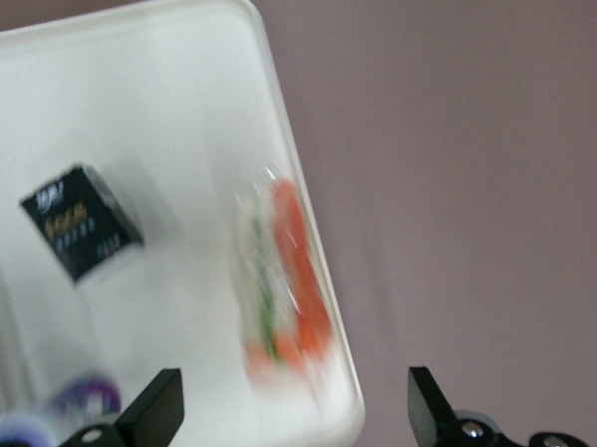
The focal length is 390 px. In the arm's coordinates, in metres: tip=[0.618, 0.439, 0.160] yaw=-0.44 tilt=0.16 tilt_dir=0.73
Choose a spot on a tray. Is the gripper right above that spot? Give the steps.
Tray: pixel (155, 94)
Spot straight below the gripper: (300, 315)
Gap right in the picture ≈ -0.115 m
Gap up in the picture ≈ 0.178 m
Picture right, in the arm's axes = (cos(yaw), sin(yaw)) = (cos(-0.44), sin(-0.44)) = (0.905, -0.426)
Picture up, in the arm's axes = (-sin(yaw), cos(yaw)) = (0.426, 0.905)
Move = gap right * picture right + gap up * picture up = -0.115 * (0.905, -0.426) + 0.178 * (0.426, 0.905) = (-0.028, 0.210) m
Goal = tip + move = (0.618, 0.439) + (-0.028, 0.210) = (0.590, 0.649) m
Distance to move = sqrt((-0.028)^2 + 0.210^2) = 0.212 m
Lined up (within 0.02 m)? 0.212 >= 0.02, so no
